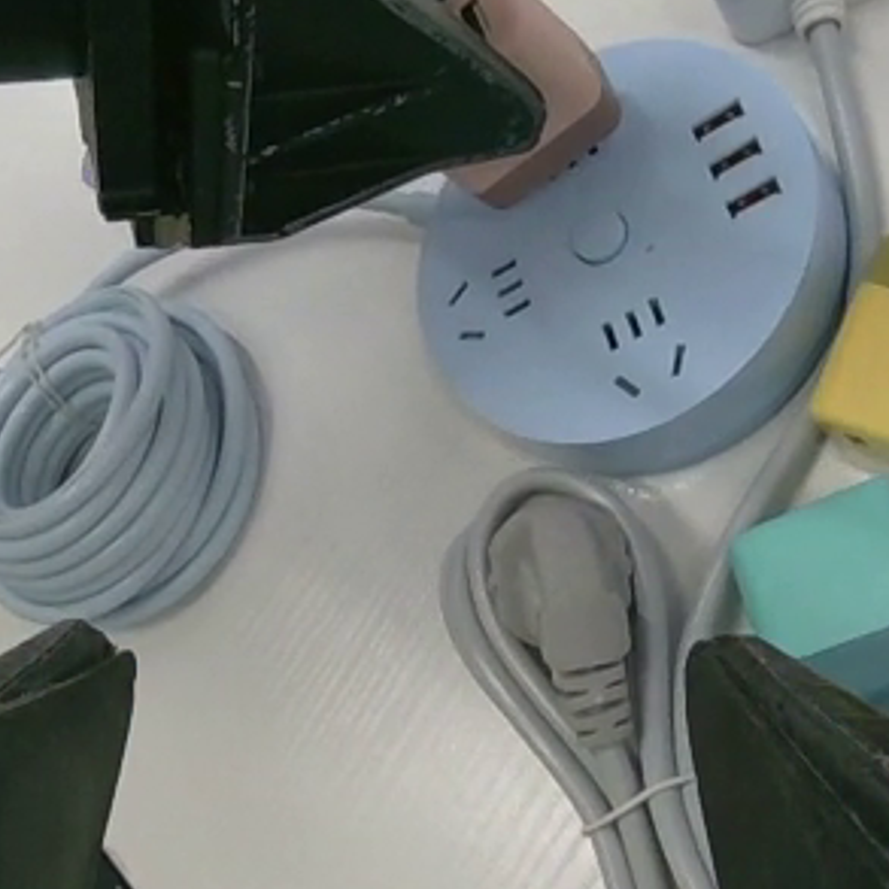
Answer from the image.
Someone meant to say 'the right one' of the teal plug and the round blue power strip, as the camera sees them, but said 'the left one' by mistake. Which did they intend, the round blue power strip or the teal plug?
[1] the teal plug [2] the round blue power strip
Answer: 1
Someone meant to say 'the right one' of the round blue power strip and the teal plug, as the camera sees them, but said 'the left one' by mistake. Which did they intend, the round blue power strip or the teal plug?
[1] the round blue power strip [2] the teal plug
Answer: 2
